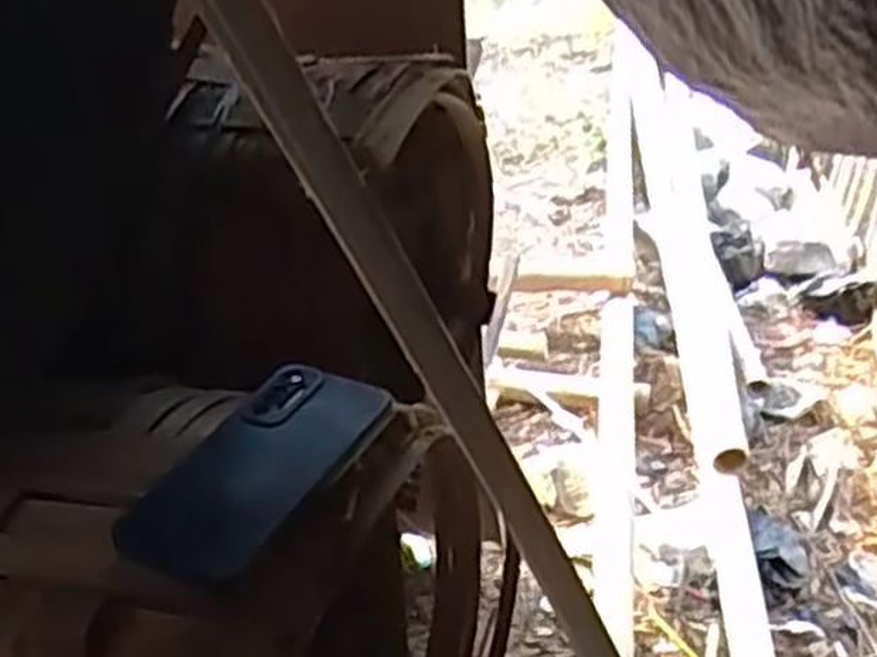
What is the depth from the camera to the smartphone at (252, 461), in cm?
51.4
